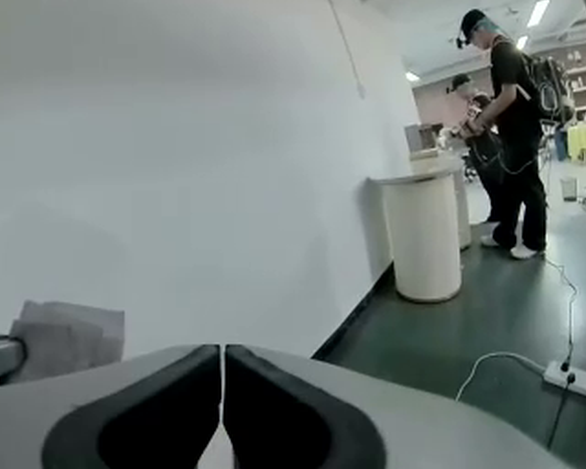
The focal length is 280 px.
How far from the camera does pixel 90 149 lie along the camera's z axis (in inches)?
21.67

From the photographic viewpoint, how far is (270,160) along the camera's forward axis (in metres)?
1.093

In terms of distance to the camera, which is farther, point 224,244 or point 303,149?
point 303,149

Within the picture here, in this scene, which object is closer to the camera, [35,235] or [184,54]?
[35,235]

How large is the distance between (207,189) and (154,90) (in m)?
0.354

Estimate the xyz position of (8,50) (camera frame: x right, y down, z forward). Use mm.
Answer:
(-660, -448, 355)

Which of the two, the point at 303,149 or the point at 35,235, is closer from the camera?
the point at 35,235

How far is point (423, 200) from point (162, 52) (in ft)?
4.727

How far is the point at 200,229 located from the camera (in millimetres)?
816

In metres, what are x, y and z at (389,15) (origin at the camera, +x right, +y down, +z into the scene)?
(1.514, -2.991, 3.288)

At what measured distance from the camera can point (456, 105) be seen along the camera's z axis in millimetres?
6445

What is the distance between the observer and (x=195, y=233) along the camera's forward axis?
0.799m

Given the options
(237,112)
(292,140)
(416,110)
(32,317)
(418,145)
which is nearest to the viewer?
(32,317)

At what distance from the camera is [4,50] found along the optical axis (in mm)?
348

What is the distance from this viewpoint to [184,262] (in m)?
0.764

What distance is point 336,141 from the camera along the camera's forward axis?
5.087 feet

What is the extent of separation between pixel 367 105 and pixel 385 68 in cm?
103.6

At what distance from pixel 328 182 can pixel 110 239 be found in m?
1.102

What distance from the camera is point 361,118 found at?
1.912 metres

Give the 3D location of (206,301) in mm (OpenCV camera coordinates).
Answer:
(-262, 212, 821)

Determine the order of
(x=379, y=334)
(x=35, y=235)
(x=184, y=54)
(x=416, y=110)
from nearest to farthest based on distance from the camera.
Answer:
(x=35, y=235) → (x=184, y=54) → (x=379, y=334) → (x=416, y=110)

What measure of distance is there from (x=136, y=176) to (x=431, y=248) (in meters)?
1.544

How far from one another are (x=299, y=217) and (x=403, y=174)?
5.739ft
